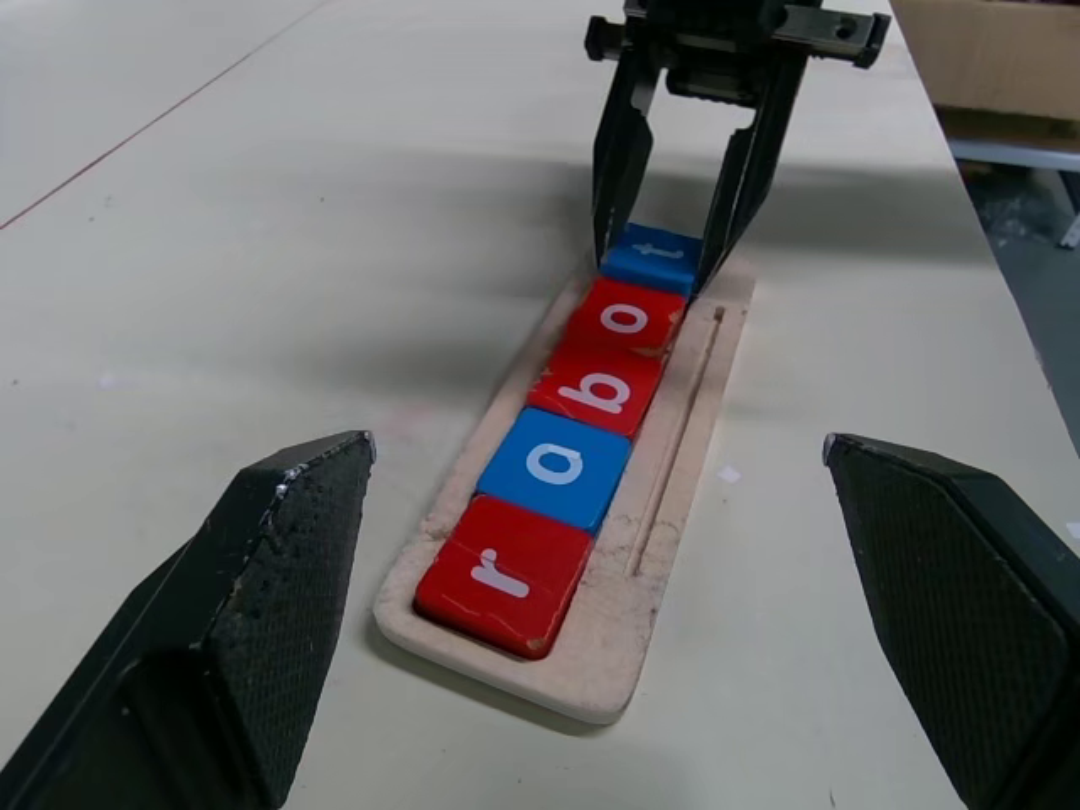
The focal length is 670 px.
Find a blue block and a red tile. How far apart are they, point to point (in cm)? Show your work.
Blue block: at (557, 468), depth ~ 17.2 cm
Red tile: at (500, 581), depth ~ 14.9 cm
Gap in the image plane ~ 2.7 cm
Depth gap = 17.2 - 14.9 = 2.3 cm
Distance = sqrt(gap in the image plane**2 + depth gap**2) = sqrt(2.7**2 + 2.3**2) = 3.5 cm
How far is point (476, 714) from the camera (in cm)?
13.9
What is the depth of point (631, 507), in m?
0.169
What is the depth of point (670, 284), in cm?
22.2
